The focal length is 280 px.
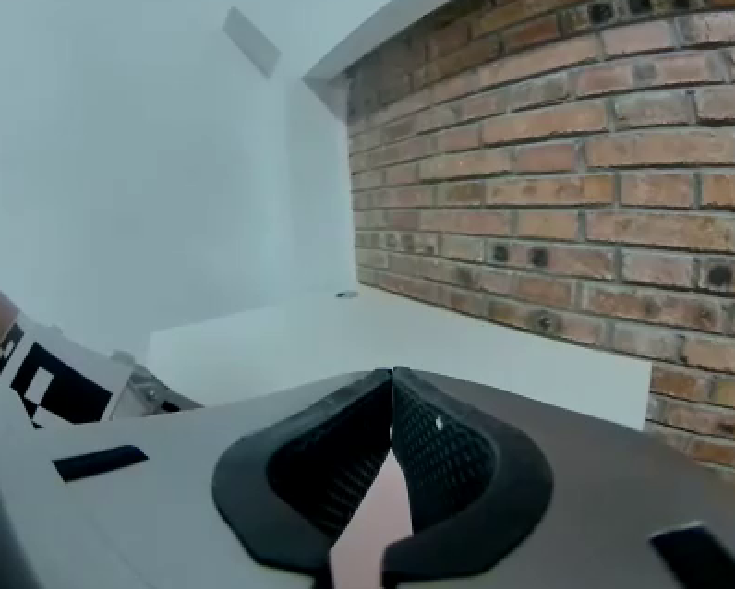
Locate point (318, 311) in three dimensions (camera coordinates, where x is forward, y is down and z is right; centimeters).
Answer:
(73.4, 4.5, -12.7)

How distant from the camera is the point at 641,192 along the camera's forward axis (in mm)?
280

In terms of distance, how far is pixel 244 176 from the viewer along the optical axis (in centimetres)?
71.4

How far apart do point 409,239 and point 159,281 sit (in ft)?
2.273

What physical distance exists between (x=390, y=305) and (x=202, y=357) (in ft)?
1.465

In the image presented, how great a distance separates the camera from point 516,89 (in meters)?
0.372

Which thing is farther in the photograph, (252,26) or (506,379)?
(252,26)

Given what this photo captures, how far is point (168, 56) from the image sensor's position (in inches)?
20.82

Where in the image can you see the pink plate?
(373, 534)

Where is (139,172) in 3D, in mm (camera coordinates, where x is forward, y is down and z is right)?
(593, -293, -619)

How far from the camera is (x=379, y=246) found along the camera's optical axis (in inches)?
31.34

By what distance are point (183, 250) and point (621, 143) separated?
3.233 feet

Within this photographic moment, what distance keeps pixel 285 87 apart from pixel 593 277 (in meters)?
0.903

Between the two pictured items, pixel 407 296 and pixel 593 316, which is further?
pixel 407 296

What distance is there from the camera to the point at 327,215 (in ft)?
2.764

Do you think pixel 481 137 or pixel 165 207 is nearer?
pixel 481 137

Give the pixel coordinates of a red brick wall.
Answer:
[673,174]

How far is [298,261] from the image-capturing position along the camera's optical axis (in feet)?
2.769

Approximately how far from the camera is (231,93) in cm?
62.9
